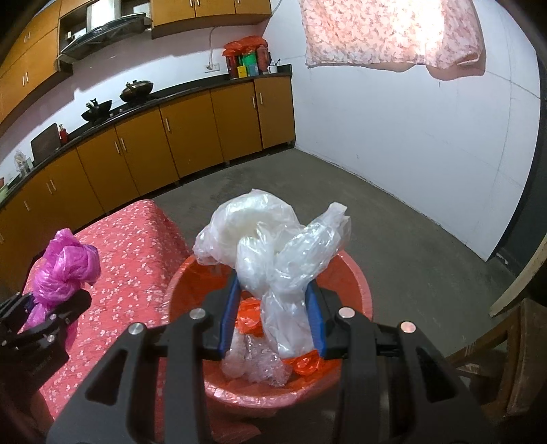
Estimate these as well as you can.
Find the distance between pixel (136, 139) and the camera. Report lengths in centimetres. approx. 124.8 centimetres
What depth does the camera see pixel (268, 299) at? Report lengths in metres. approx. 0.105 metres
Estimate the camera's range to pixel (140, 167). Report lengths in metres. approx. 1.376 metres
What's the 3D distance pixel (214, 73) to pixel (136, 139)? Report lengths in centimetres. approx. 108.5 centimetres
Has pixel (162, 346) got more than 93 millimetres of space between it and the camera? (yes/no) no
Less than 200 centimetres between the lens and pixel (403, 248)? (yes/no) yes
